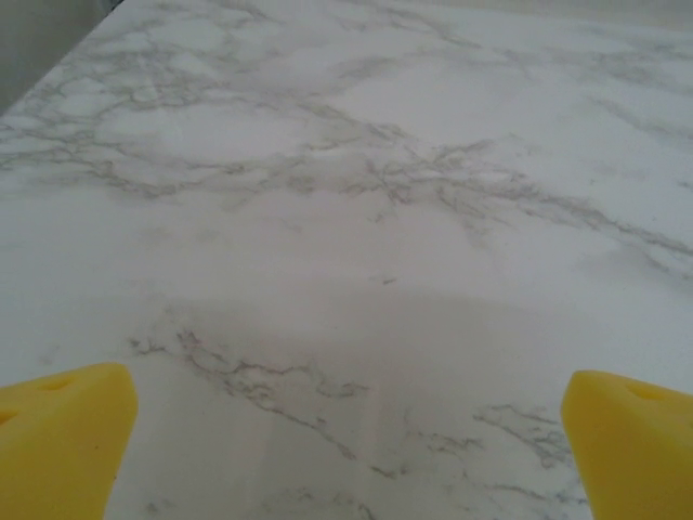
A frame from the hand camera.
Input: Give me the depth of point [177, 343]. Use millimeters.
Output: From the viewpoint of this photo, point [177, 343] is 171 mm away.
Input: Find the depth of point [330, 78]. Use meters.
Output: Relative to the camera, point [330, 78] sits at a depth of 0.283 m.
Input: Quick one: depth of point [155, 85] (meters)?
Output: Point [155, 85] sits 0.275 m from the camera.
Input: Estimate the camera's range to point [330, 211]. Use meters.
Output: The range from the camera to point [330, 211] is 0.214 m.
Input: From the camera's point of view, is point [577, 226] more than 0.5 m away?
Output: no
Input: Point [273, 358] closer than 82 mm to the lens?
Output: no
